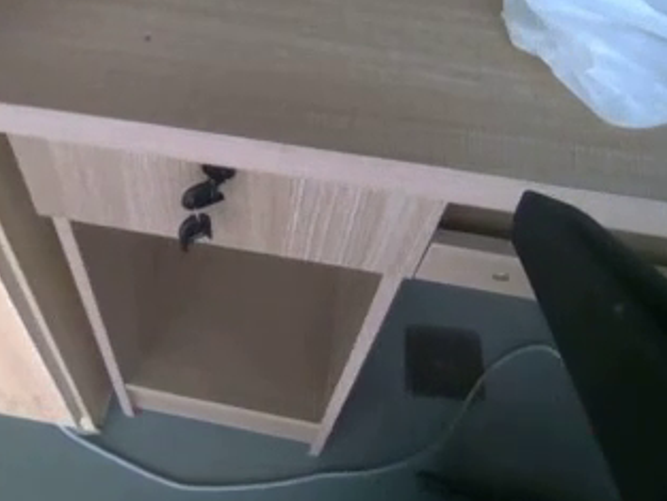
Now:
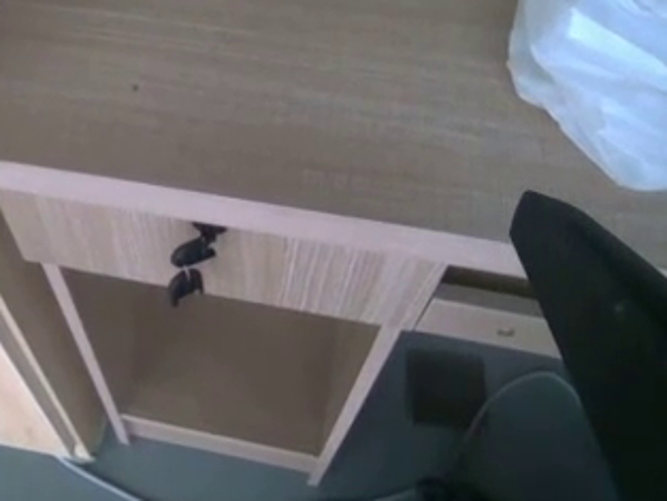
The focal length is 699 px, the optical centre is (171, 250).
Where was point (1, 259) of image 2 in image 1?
[14, 213]
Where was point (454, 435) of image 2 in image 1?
[452, 406]
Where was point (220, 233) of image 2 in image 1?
[228, 177]
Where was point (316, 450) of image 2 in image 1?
[317, 417]
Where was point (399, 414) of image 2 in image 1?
[398, 384]
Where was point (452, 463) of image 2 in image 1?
[450, 432]
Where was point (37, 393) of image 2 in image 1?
[46, 356]
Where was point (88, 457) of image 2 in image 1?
[93, 429]
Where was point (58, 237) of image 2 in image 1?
[71, 187]
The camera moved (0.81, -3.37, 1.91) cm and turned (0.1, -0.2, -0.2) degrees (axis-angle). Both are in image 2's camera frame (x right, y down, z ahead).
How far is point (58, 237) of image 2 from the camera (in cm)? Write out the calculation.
In image 1: (71, 187)
Lens distortion: small
Without the rotation = (71, 187) rotated by (-0.1, 0.2, 0.2) degrees = (74, 188)
Shift in y = 188 − 237 = -49 px
Pixels from centre = 188 − 250 = -62 px
Depth = (focal length × move down − pixels from centre × move ahead) / shift = (699 × (-3.37) − (-62) × 1.91) / (-49) = (-2355.63 − (-118.42)) / (-49) = -2237.21 / (-49) = 45.7 cm
